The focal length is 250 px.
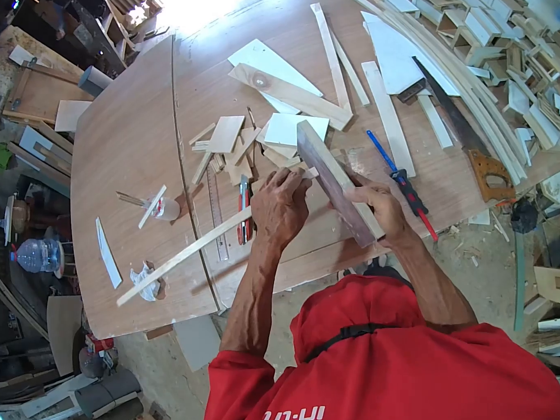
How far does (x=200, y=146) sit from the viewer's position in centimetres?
71.1

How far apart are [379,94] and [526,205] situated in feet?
4.122

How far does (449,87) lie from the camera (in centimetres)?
51.2

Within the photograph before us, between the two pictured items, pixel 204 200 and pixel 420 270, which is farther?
pixel 204 200

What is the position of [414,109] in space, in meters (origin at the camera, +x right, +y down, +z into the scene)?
(0.341, -0.272, 0.556)

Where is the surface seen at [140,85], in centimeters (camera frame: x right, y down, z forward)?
(-65.9, -56.8, 92.4)

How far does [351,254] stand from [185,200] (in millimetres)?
490

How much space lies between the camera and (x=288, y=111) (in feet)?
2.093

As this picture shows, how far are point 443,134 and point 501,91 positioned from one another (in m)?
0.313

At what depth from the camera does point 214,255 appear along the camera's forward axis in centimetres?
65.5

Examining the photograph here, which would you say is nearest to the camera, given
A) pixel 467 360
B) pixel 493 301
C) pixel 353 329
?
pixel 467 360

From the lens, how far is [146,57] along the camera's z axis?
3.184 ft

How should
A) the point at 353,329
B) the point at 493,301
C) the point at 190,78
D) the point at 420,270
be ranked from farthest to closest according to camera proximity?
1. the point at 493,301
2. the point at 190,78
3. the point at 353,329
4. the point at 420,270

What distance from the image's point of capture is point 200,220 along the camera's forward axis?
0.694m

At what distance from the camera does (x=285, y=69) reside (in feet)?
2.188

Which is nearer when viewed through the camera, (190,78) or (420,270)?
(420,270)

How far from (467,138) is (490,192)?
0.149 m

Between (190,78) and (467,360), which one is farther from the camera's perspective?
(190,78)

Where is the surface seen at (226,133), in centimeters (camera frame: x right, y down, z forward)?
(-15.9, -21.9, 69.3)

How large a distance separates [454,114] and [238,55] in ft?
2.273

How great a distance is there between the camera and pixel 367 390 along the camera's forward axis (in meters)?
0.188

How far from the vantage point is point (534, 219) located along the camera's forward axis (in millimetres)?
941

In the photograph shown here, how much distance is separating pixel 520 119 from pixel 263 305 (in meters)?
0.828
